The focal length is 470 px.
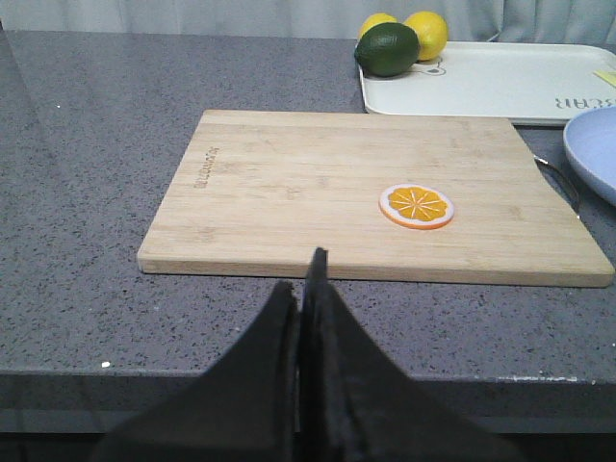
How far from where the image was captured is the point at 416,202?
1.240 feet

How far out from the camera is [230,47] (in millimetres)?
745

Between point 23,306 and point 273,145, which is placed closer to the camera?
point 23,306

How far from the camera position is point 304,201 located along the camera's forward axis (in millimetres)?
383

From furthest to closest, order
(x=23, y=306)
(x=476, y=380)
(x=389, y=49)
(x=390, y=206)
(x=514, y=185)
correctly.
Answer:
(x=389, y=49) > (x=514, y=185) > (x=390, y=206) > (x=23, y=306) > (x=476, y=380)

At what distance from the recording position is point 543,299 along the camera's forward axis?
0.322 meters

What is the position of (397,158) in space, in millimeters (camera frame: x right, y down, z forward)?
(83, -48, 440)

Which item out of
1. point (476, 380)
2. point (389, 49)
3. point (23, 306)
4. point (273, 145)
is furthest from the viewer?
point (389, 49)

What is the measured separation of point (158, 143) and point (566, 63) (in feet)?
1.943

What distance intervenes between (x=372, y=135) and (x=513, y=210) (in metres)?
0.159

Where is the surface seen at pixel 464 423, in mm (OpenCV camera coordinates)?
(21, 29, 65)

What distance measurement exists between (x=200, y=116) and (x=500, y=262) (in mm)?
363

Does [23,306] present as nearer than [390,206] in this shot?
Yes

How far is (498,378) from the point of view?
0.897 ft

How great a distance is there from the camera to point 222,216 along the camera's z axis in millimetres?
366

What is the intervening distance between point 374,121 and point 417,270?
22.1 cm

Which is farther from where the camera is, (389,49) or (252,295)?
(389,49)

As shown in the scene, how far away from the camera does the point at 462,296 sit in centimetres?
32.3

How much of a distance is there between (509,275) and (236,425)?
0.306 metres

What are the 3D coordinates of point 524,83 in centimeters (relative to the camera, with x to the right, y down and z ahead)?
(28.6, -16.8, 63.3)

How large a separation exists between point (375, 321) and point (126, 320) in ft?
0.523

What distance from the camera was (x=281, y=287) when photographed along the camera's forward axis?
0.119m

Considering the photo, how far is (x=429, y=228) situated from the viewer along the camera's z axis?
355 millimetres
